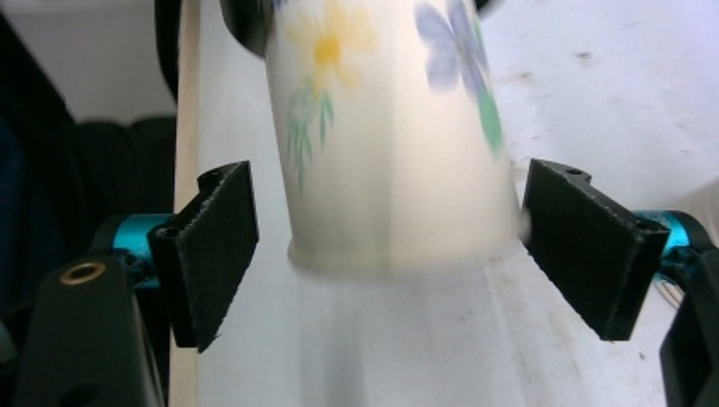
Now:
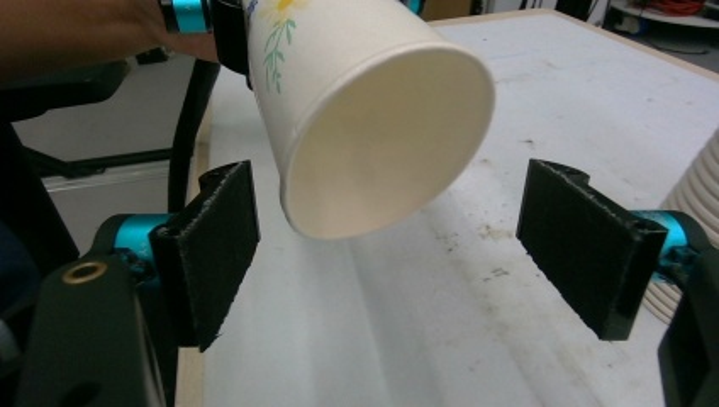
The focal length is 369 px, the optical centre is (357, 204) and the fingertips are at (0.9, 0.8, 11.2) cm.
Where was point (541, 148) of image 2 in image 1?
[596, 67]
